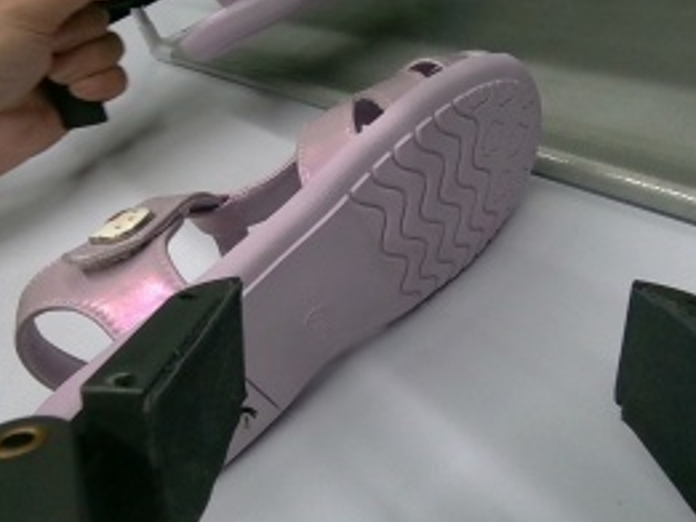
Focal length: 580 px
<question>Of the spot at pixel (129, 241) and the spot at pixel (169, 153), which sits deeper in the scene?</question>
<answer>the spot at pixel (169, 153)</answer>
<question>Find the distance between the spot at pixel (92, 150) and the camera. In mm, please.</question>
<answer>375 millimeters</answer>
<question>Depth estimate for the spot at pixel (665, 89), please. In mm, please.</question>
<answer>231 millimeters</answer>
<question>am i right that the spot at pixel (412, 25) is further from camera than the spot at pixel (332, 424)
Write 1 for yes and 0 for no.</question>
<answer>1</answer>
